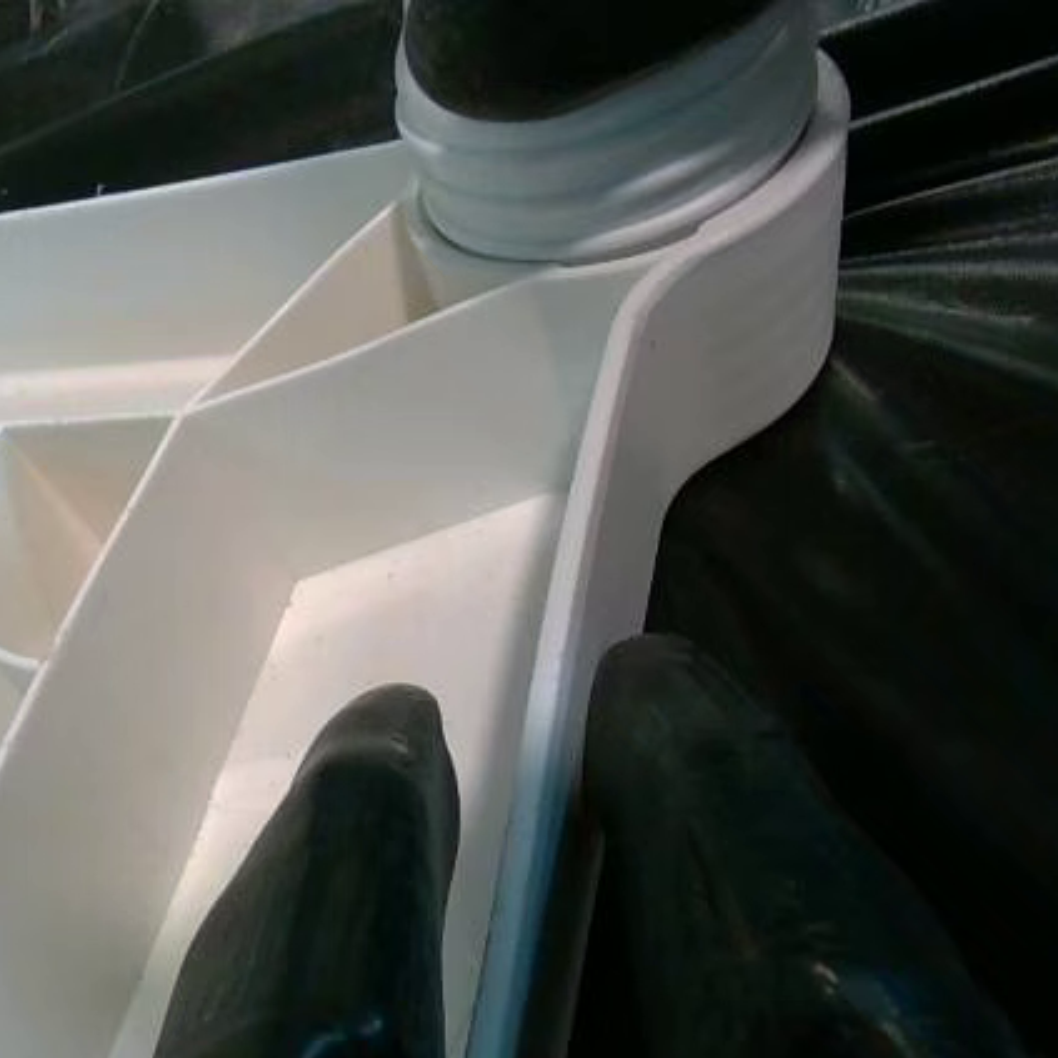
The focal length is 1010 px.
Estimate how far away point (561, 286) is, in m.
0.13
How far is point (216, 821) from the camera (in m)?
0.14
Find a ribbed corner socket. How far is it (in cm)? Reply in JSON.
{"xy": [609, 148], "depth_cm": 11.9}
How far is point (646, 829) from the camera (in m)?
0.07
